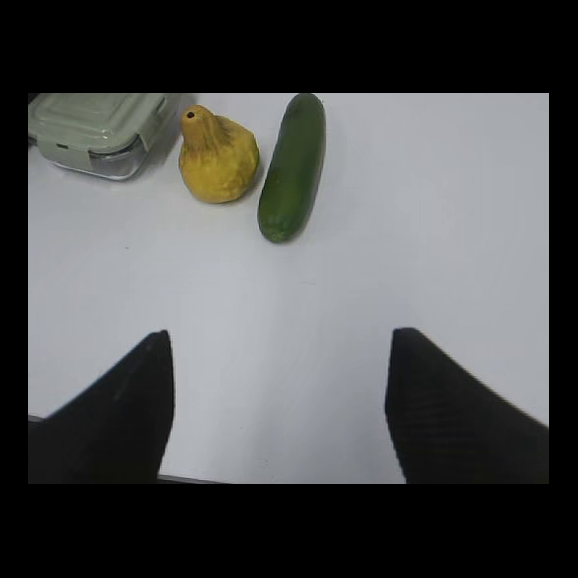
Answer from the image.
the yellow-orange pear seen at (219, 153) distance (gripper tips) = 11.4 inches
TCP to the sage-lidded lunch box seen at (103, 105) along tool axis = 13.0 inches
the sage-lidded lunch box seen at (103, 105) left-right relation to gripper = left
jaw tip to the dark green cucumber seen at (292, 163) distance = 11.8 inches
